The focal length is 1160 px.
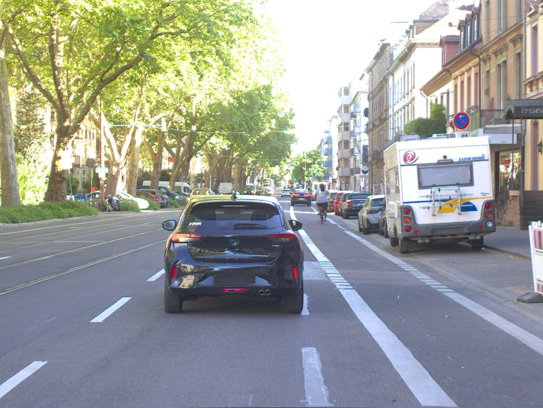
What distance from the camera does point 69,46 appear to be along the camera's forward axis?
64561 millimetres

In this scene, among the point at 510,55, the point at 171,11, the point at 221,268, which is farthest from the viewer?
the point at 171,11

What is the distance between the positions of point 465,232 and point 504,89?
26.2 meters

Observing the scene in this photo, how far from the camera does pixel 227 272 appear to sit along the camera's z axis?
1325cm

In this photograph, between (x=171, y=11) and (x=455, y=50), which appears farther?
(x=455, y=50)

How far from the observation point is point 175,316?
13.8m

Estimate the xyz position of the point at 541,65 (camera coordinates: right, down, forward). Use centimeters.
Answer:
(1037, -528, 4461)

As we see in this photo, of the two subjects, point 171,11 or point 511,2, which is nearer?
point 511,2

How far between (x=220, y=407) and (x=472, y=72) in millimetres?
55386

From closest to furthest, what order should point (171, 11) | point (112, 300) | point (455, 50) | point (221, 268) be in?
point (221, 268) < point (112, 300) < point (171, 11) < point (455, 50)

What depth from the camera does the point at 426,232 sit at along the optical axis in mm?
27900

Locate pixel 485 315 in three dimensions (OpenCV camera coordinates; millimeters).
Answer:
(2701, 1401, 14694)

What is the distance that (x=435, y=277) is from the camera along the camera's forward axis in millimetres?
21357

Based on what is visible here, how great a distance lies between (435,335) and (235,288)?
2291mm

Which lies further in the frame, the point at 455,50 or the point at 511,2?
the point at 455,50

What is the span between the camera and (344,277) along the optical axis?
20979mm

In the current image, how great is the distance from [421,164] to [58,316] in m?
15.6

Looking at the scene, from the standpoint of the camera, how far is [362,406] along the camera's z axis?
27.2 ft

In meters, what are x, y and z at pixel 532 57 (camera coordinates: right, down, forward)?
(10.43, -5.77, 46.33)

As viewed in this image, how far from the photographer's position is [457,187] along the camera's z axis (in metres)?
27.8

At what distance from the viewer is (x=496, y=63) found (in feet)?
180

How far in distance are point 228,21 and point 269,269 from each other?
50090mm

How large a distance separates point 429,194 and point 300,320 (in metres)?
14.8
